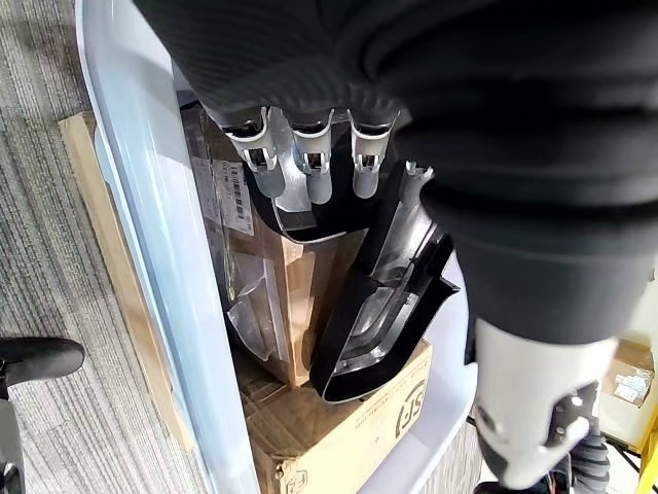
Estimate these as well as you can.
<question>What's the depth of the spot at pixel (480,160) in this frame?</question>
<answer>0.05 metres</answer>
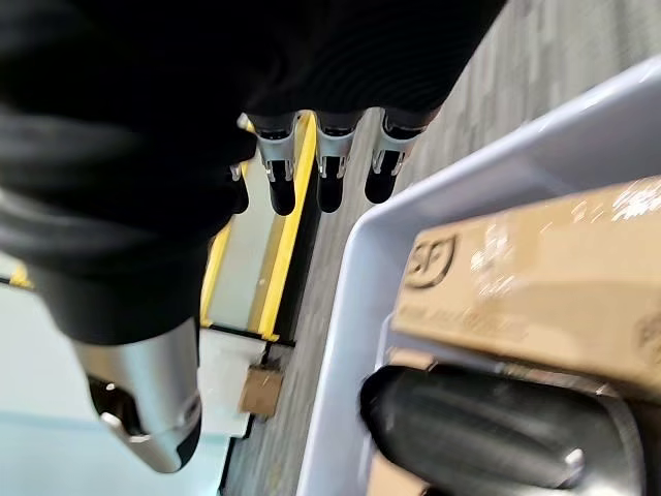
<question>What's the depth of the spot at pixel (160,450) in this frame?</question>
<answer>0.09 metres</answer>
